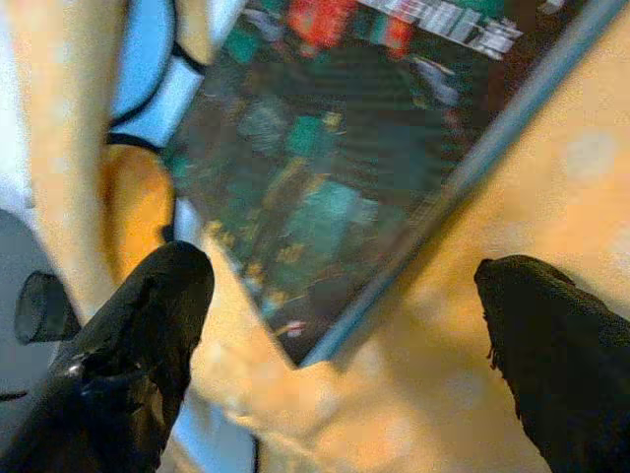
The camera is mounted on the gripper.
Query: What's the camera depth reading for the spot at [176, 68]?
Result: Roughly 203 millimeters
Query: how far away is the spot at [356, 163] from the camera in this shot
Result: Roughly 124 millimeters
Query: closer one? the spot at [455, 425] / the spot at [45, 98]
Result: The spot at [455, 425]
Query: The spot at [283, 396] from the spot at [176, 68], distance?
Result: Roughly 165 millimeters
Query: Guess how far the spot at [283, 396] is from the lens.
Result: Roughly 148 millimeters
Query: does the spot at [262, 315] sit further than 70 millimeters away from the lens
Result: Yep
